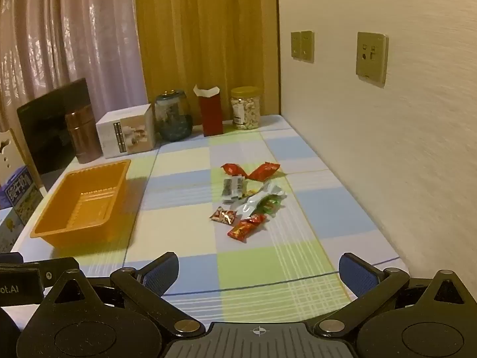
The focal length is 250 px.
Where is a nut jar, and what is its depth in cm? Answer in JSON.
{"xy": [245, 97], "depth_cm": 77.6}
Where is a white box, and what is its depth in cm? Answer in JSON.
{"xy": [126, 131], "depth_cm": 70.4}
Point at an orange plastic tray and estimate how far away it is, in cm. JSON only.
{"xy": [82, 212], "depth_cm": 50.7}
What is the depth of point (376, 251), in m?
0.38
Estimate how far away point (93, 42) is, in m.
1.19
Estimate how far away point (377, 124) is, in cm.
38.2
